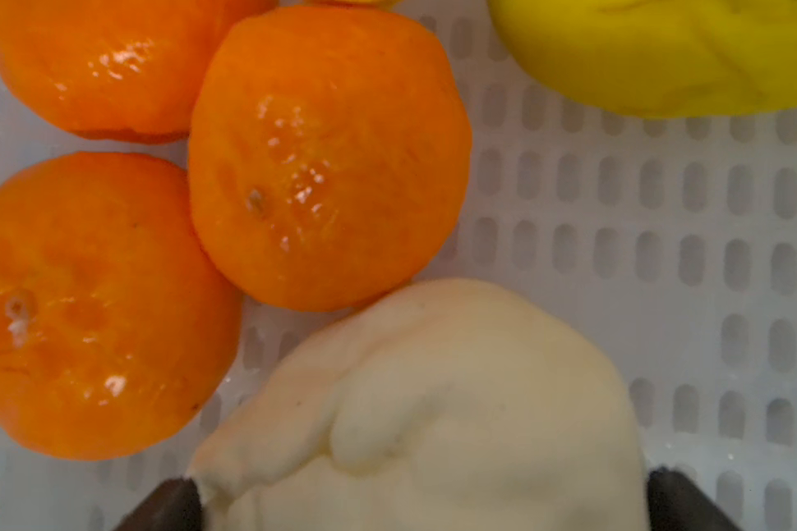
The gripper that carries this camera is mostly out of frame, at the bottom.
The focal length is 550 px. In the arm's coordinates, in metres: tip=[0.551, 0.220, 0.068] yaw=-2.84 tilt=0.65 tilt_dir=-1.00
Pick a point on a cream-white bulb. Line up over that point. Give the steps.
Cream-white bulb: at (431, 461)
Spot straight below the gripper: (410, 503)
Gap right in the image ≈ 0.007 m
Gap up in the image ≈ 0.012 m
Image right, in the arm's axes = (cos(yaw), sin(yaw)) = (cos(-2.84), sin(-2.84)) = (-0.955, -0.297)
Image up, in the arm's axes = (-sin(yaw), cos(yaw)) = (0.297, -0.955)
Move = gap right × image right + gap up × image up = 0.007 × (-0.955, -0.297) + 0.012 × (0.297, -0.955) = (-0.003, -0.014) m
Goal = tip + move = (0.551, 0.220) + (-0.003, -0.014) = (0.548, 0.206) m
Distance to move = √((-0.003)² + (-0.014)²) = 0.014 m
Already lined up (within 0.02 m)? 0.014 < 0.02, so yes
